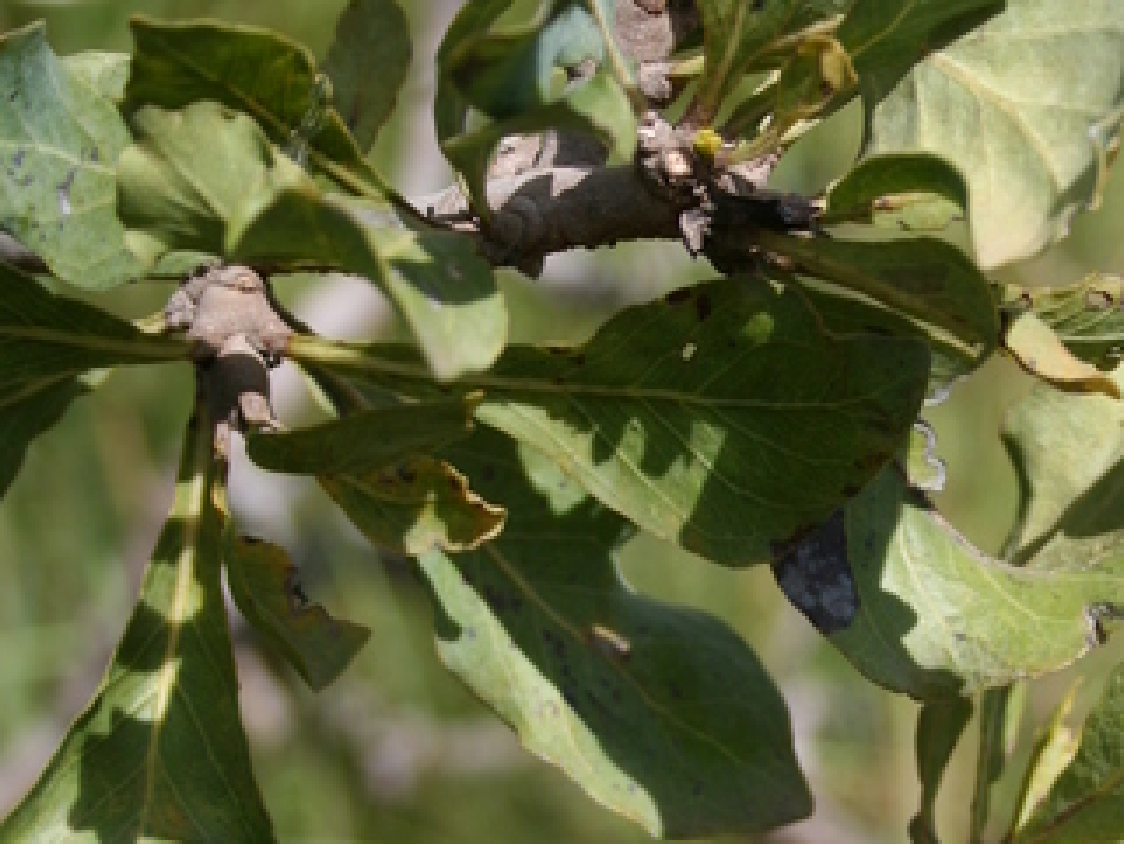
Please tell me the depth of the green leaf at [719, 411] as seen from the camera. (in metres) Roughly is fine. approximately 0.30 metres
Check whether the green leaf at [719, 411] measures more than 0.012 metres from side to side. yes
